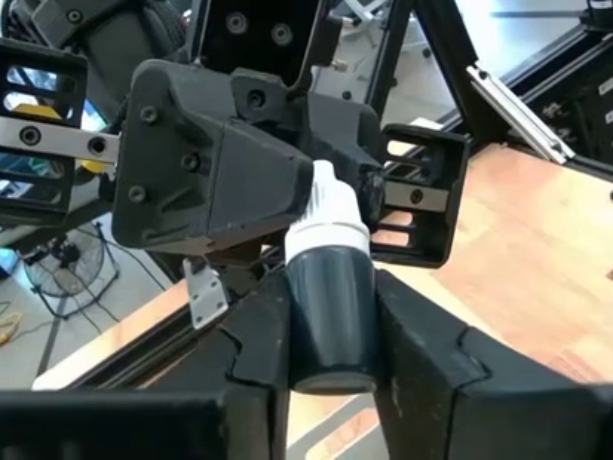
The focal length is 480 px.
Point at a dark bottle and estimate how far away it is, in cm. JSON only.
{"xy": [328, 319], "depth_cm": 8.5}
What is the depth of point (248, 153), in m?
0.113
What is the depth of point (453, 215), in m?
0.197
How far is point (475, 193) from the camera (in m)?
0.546
